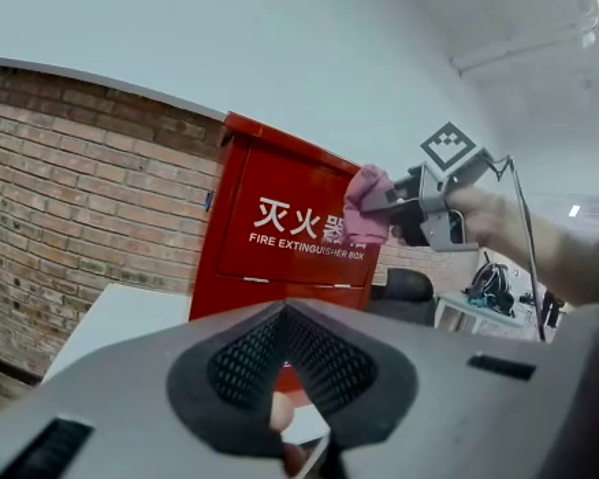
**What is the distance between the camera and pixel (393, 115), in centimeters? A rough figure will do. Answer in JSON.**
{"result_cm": 94}

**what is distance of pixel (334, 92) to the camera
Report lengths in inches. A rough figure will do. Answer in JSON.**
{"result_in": 29}

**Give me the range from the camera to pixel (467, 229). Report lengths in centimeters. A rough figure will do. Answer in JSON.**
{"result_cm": 22}

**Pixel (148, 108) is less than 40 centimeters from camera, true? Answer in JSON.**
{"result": false}

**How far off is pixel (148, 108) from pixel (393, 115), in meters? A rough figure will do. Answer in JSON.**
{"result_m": 1.15}

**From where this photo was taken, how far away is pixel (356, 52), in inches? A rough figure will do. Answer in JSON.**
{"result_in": 30}

